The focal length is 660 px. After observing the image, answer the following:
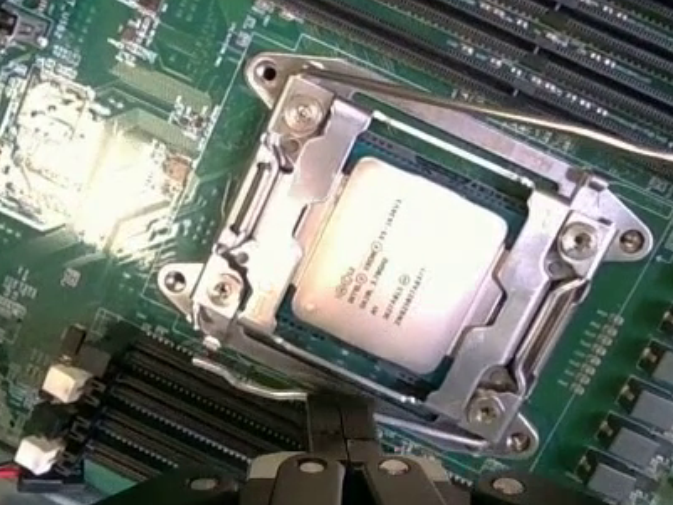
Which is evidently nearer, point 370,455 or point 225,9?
point 370,455

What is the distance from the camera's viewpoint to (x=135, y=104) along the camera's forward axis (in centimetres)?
15.3

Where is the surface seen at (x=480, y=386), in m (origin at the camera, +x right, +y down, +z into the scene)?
(0.034, 0.032, 0.161)

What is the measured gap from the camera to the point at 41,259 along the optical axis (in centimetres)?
16.2

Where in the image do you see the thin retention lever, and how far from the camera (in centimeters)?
(556, 126), 14.8 centimeters

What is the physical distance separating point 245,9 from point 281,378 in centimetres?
8.9

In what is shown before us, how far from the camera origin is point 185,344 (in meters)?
0.164

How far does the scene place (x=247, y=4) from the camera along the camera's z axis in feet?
0.486

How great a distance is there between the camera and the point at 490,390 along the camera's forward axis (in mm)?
159

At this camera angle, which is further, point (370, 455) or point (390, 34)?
point (390, 34)

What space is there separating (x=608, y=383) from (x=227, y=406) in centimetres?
9.1

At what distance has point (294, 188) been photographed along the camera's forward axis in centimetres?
15.0

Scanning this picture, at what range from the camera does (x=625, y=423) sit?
161mm

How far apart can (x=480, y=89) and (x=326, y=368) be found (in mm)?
73

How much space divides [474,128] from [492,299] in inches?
1.53

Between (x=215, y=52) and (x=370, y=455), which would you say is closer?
(x=370, y=455)

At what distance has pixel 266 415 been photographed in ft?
0.534

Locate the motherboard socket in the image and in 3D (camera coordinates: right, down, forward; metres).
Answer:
[539, 309], at (0.045, 0.013, 0.153)

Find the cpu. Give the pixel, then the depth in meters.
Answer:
(396, 264), 0.151 meters

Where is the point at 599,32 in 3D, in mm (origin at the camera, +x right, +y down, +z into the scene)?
(57, -47, 144)
